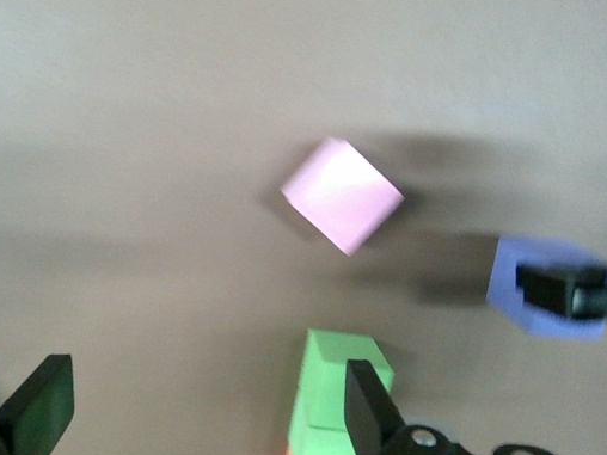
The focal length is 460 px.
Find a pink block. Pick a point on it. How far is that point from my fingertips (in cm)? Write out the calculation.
Where the fingertips would meet: pixel (210, 381), depth ≈ 16.4 cm
Pink block: pixel (337, 190), depth ≈ 35.1 cm
Forward = object depth - fingertip depth = 35.1 - 16.4 = 18.7 cm
Right of the fingertips ≈ 8.5 cm
Down from the fingertips ≈ -7.5 cm
Straight-line distance = sqrt(forward^2 + right^2 + down^2) = sqrt(18.7^2 + 8.5^2 + (-7.5)^2) = 21.9 cm
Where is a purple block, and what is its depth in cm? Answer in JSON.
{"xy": [531, 321], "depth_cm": 37.0}
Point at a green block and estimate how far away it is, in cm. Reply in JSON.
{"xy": [329, 350], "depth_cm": 40.2}
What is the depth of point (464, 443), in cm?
46.3
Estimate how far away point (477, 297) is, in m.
0.434
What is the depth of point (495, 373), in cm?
44.9
